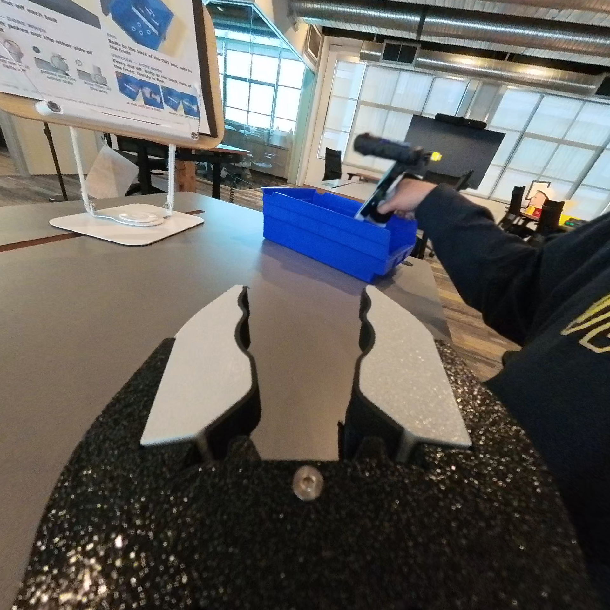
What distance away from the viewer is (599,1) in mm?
2734

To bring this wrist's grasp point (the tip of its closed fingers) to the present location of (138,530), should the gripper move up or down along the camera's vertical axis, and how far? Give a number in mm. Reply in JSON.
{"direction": "down", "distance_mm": 47}

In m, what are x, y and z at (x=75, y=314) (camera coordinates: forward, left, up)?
(0.259, 0.232, -0.009)

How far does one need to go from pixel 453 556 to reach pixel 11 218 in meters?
0.64

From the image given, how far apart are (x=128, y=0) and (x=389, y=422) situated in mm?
642

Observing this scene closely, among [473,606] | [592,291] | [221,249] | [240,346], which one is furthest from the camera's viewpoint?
[221,249]

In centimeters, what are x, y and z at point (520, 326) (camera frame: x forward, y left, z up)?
(35.2, -29.6, -2.9)

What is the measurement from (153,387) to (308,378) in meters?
0.19

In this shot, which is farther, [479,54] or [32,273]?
[479,54]

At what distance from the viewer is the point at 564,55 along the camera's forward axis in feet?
11.42

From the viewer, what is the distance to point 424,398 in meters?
0.07

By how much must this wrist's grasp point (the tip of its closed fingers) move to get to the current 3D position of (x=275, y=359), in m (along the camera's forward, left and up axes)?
(0.118, 0.031, -0.065)

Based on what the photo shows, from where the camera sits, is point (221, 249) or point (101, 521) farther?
point (221, 249)

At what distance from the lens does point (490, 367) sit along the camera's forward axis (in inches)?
62.68

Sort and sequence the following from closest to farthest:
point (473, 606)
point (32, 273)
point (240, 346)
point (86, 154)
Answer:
point (473, 606) → point (240, 346) → point (32, 273) → point (86, 154)

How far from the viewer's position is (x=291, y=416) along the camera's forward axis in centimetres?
21.1

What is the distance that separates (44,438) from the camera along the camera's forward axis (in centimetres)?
16.2

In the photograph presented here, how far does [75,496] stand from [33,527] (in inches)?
5.51

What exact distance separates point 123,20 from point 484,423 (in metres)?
0.64

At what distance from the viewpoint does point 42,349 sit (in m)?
0.21

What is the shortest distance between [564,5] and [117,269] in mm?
5203

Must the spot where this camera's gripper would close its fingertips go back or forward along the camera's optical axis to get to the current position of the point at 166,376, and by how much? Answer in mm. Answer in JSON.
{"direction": "back", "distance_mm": 68}

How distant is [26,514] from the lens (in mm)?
131

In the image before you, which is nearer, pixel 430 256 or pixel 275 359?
pixel 275 359

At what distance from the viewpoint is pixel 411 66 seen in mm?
4930

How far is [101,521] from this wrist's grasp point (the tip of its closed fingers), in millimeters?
115

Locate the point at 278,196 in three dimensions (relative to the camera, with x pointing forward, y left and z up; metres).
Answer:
(0.506, 0.052, 0.214)
